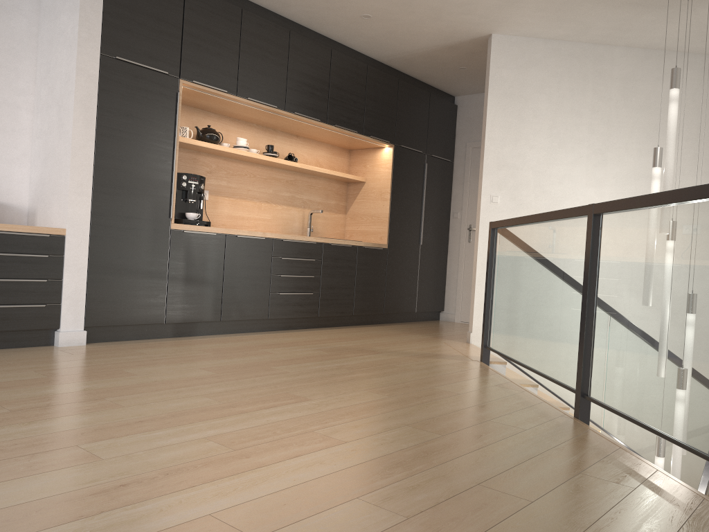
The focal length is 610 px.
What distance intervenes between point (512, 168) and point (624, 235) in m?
2.88

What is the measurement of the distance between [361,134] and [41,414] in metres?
4.31

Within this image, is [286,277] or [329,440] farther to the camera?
[286,277]

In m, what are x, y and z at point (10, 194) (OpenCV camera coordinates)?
(-2.34, -0.48, 4.18)

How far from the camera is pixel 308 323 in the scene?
18.7 feet

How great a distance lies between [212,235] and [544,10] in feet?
10.2

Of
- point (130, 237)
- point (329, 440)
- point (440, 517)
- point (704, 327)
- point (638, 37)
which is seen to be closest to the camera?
point (440, 517)

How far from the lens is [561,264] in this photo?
3.19 meters

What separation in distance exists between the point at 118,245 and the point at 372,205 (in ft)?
10.1

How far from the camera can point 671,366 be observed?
221cm

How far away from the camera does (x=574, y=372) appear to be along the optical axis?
2969 mm

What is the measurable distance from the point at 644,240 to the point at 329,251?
362cm

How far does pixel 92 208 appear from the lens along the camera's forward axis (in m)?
4.01

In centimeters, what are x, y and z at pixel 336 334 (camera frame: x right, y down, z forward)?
(-16, 60, 543)

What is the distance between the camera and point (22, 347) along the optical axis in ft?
12.4

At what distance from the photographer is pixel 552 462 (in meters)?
2.18

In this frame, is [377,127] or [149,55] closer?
[149,55]

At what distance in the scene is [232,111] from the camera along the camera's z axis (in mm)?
5285

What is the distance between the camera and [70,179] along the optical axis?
389 cm

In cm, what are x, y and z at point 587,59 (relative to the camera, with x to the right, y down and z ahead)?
(205, -182, 540)

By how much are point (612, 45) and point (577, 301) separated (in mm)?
3436

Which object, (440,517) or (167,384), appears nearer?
(440,517)

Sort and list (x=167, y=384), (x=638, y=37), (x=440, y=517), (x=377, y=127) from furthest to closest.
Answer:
(x=377, y=127) → (x=638, y=37) → (x=167, y=384) → (x=440, y=517)
